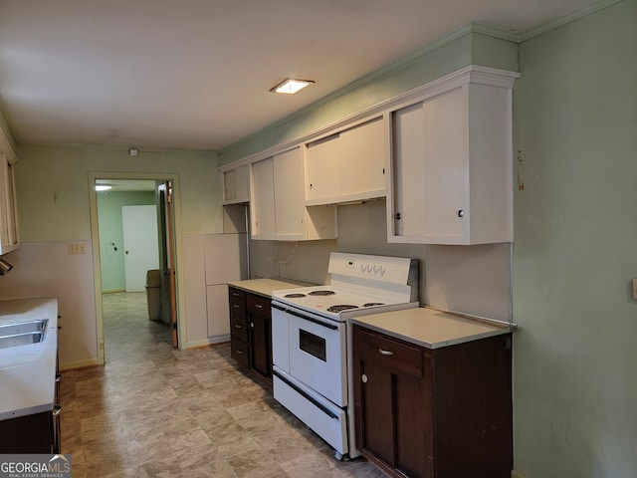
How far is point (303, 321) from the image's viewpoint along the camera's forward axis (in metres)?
2.89

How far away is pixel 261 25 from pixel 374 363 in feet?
5.80

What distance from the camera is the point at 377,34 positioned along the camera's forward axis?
2117mm

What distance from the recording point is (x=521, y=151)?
2.17 metres

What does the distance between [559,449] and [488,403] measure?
0.36 m

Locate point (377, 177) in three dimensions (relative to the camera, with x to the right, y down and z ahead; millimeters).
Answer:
(362, -374, 2686)

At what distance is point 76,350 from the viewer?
4461 mm

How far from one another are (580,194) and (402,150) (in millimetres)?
925

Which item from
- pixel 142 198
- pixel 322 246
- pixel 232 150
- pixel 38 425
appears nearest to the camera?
pixel 38 425

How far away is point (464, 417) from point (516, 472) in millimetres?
488

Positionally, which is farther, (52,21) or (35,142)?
(35,142)

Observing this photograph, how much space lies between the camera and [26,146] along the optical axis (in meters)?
4.29

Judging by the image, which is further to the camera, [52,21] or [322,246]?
[322,246]

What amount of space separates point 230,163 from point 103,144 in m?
1.31

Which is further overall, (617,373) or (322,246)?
(322,246)

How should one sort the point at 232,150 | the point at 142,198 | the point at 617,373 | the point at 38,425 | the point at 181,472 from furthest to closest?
the point at 142,198 → the point at 232,150 → the point at 181,472 → the point at 617,373 → the point at 38,425

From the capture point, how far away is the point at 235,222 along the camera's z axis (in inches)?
211

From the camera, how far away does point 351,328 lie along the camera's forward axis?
253 centimetres

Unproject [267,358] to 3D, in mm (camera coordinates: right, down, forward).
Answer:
(-425, 994, 3641)

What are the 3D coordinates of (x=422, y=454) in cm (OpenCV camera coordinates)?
(49, 102, 207)

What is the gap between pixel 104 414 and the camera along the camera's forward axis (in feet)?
11.1

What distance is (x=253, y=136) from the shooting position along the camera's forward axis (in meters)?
4.33

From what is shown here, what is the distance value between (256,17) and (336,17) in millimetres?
351
